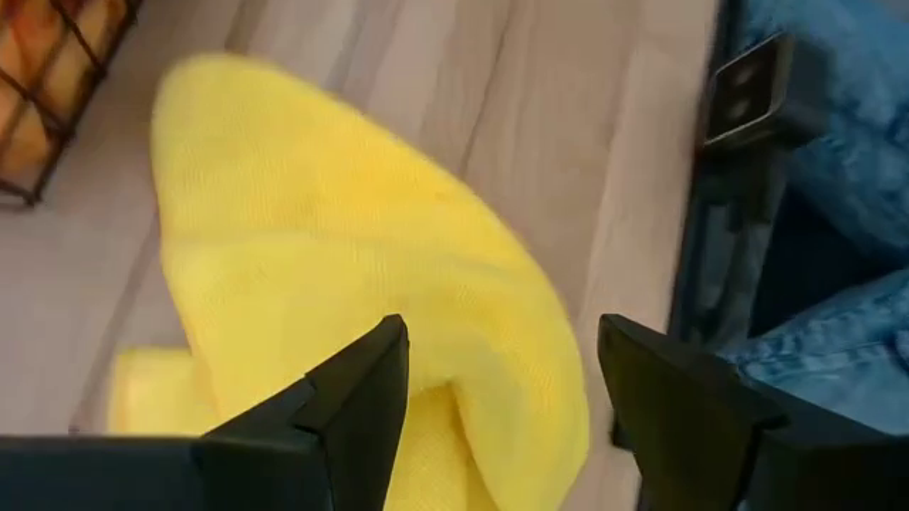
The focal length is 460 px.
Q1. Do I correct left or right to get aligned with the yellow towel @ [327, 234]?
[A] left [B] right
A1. A

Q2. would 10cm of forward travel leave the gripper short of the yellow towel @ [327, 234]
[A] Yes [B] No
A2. B

